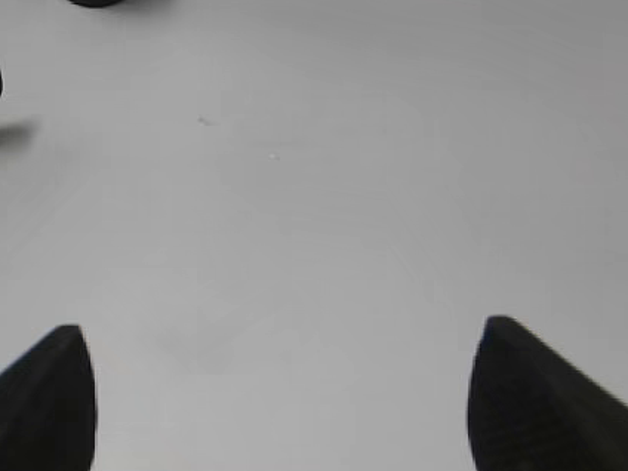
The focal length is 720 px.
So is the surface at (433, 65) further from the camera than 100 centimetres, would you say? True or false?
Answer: False
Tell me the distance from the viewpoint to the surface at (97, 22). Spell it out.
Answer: Fifty-one centimetres
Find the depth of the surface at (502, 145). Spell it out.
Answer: Forty-five centimetres
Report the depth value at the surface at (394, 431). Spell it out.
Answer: Thirty-three centimetres
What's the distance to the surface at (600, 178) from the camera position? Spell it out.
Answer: Forty-three centimetres
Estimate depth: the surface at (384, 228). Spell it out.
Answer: Forty centimetres
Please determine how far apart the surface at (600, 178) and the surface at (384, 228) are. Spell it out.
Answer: Fourteen centimetres
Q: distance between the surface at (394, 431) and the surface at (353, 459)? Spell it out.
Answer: Two centimetres
